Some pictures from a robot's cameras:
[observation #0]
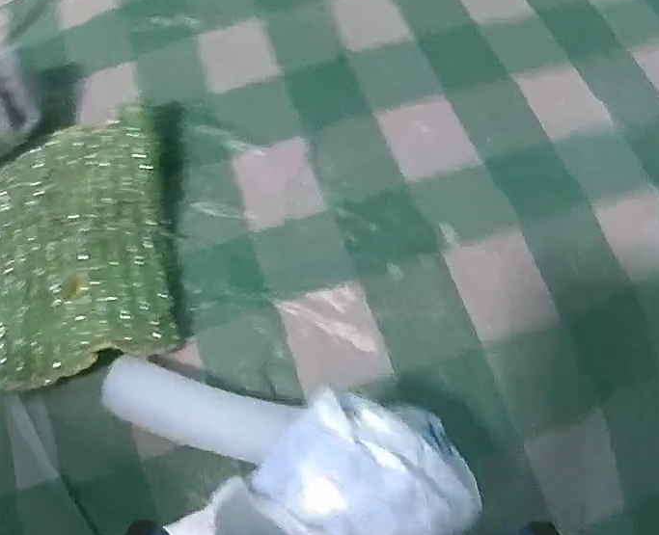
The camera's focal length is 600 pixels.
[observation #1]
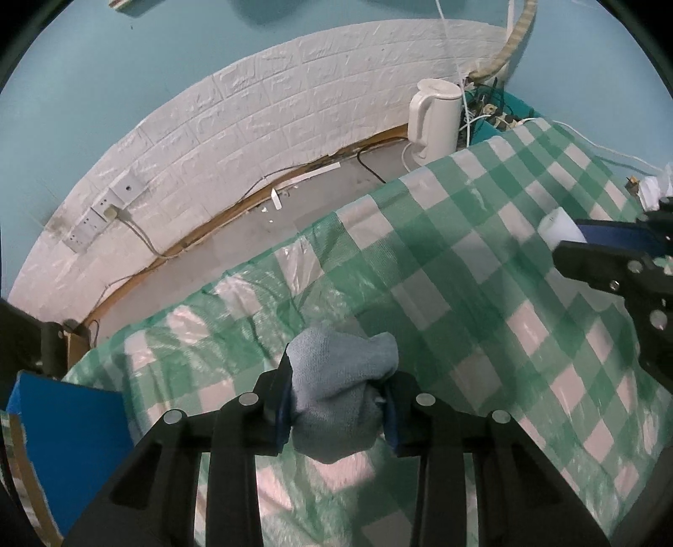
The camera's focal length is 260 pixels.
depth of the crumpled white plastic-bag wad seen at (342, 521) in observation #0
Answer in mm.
122 mm
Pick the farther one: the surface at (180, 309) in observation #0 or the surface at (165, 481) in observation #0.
the surface at (180, 309) in observation #0
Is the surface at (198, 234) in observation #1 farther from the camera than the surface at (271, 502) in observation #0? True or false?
true
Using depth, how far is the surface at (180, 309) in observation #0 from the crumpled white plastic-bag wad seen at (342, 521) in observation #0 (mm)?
102 mm
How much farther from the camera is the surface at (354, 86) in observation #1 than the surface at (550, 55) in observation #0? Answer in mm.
314 mm
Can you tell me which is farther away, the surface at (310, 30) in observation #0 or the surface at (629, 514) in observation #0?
the surface at (310, 30) in observation #0
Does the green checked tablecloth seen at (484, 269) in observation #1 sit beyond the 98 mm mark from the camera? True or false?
true
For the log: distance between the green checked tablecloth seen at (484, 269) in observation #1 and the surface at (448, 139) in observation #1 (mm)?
597 mm
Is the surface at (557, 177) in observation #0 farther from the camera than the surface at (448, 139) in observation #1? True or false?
false
